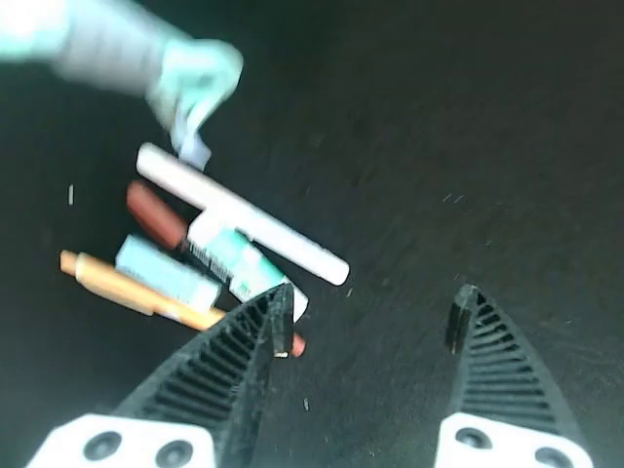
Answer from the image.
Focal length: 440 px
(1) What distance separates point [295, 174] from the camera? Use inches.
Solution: Maybe 10.9 inches.
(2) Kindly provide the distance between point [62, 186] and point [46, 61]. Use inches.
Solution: That's roughly 2.9 inches.
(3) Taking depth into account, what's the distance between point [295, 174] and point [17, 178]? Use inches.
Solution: The distance is about 6.5 inches.
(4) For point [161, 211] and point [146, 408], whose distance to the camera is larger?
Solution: Point [161, 211] sits farther back.
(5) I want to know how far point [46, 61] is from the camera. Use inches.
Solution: Point [46, 61] sits about 10.3 inches away.
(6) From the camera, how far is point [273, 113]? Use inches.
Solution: Estimated at 10.8 inches.
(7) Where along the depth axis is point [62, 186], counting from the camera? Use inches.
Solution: The camera is 10.4 inches from point [62, 186].
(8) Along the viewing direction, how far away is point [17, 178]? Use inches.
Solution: Around 10.3 inches.
